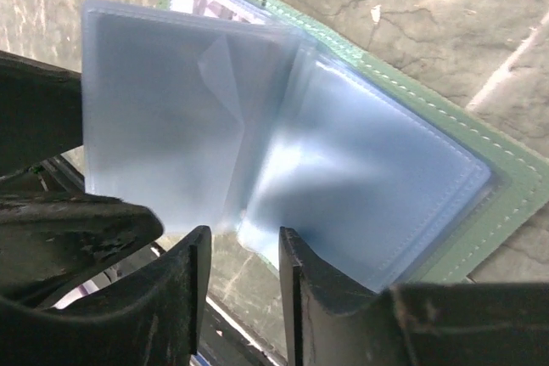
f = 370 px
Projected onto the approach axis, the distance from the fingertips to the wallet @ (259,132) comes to 2.5cm.
